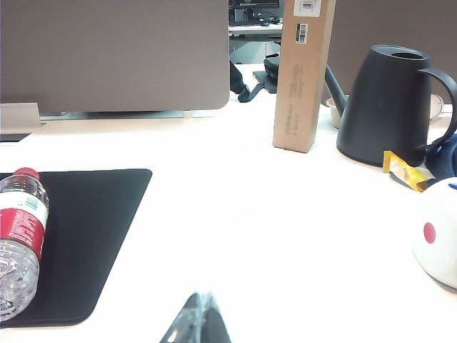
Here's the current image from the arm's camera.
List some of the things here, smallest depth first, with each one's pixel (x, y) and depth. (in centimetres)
1. white round object: [435, 234], 30.0 cm
2. plastic water bottle: [23, 200], 33.8 cm
3. black mat: [91, 213], 41.4 cm
4. yellow snack wrapper: [414, 178], 47.5 cm
5. brown cardboard box: [307, 27], 49.3 cm
6. black watering can: [387, 107], 49.8 cm
7. white round object: [437, 103], 68.6 cm
8. black strap: [247, 96], 89.7 cm

